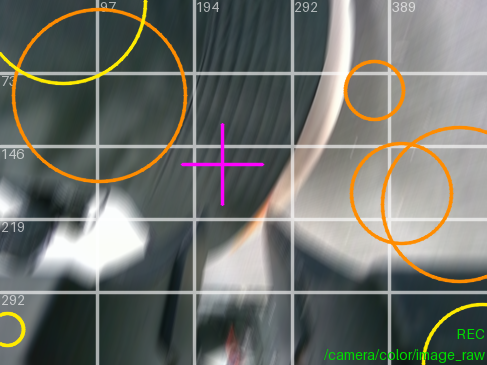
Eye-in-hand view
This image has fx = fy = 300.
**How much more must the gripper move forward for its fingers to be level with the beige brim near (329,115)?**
Around 1.2 inches forward.

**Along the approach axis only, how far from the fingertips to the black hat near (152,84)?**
Estimated 1.7 inches.

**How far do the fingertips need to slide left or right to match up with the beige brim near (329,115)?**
Best guess: 1.7 inches right.

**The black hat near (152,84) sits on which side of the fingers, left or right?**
Confirmed: left.

